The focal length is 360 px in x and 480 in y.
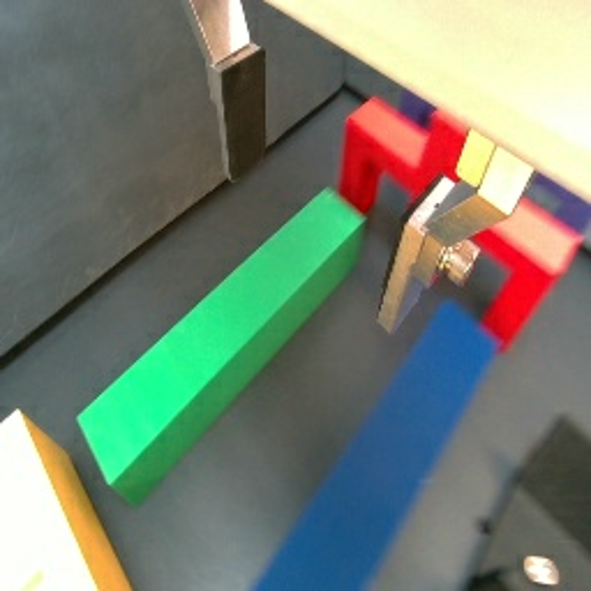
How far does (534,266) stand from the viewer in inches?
8.12

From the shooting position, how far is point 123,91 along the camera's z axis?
0.895ft

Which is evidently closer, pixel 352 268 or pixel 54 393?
pixel 54 393

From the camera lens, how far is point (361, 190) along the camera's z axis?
28.9 centimetres

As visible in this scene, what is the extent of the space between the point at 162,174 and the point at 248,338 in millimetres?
143

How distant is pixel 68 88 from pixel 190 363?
0.585ft

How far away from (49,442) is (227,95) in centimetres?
16.5

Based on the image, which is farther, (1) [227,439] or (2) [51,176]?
(2) [51,176]

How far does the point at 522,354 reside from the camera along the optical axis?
0.252 metres

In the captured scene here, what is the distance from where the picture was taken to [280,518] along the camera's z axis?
0.204 m

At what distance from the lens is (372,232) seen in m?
0.304

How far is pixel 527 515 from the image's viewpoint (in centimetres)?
20.0

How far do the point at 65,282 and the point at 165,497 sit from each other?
0.138m

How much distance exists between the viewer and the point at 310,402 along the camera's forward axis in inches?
9.26

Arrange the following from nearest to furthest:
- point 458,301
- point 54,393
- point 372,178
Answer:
point 54,393 → point 458,301 → point 372,178

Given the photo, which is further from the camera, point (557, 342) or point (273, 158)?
point (273, 158)

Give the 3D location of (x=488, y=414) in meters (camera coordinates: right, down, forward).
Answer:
(0.129, 0.057, 0.232)

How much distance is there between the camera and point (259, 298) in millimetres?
228

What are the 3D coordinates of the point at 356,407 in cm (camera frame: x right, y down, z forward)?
(4.4, 5.3, 23.4)

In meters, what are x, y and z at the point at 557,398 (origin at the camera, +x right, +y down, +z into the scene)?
(0.179, 0.050, 0.237)

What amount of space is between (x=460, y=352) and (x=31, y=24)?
320mm

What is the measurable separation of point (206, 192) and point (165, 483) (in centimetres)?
18.0

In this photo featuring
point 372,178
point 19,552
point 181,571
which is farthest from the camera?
point 372,178
